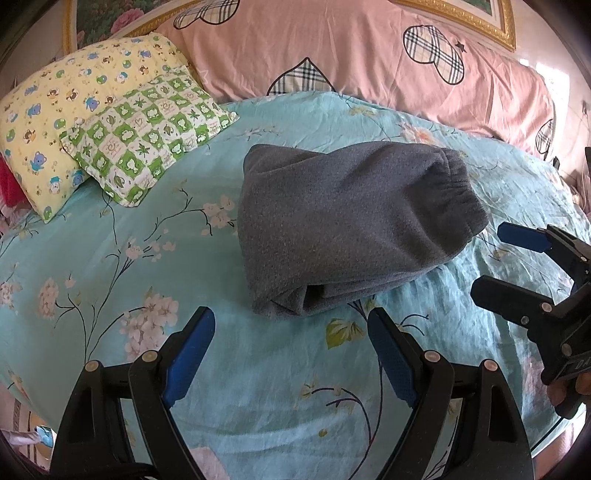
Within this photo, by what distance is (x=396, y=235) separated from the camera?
0.17 meters

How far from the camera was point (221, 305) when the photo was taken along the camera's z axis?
0.622ft

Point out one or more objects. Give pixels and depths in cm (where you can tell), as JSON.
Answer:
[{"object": "green checked pillow", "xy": [148, 137], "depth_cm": 32.9}, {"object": "yellow cartoon-print pillow", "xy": [70, 111]}, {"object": "teal floral bedsheet", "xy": [111, 259], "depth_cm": 22.5}, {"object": "grey fleece pants", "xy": [344, 225], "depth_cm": 16.1}]

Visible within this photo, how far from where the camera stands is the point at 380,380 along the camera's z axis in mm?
141

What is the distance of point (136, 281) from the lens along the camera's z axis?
0.670ft

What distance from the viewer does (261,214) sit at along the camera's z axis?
164 mm

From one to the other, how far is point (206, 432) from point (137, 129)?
1.515 feet

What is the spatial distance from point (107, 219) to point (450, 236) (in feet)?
1.48

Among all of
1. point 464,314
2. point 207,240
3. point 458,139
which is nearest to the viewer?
point 464,314

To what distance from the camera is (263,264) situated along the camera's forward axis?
148 mm

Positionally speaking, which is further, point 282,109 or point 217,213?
point 282,109

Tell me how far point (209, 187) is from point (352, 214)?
0.23m

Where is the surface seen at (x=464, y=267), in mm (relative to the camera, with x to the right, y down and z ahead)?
(192, 22, 203)

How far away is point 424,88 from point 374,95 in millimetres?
156

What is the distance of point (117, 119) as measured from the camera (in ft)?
0.93

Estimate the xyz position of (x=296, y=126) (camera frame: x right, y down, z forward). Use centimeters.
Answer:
(0.8, -26.2, 44.5)

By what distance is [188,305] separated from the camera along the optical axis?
0.619 feet

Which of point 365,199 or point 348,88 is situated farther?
point 348,88
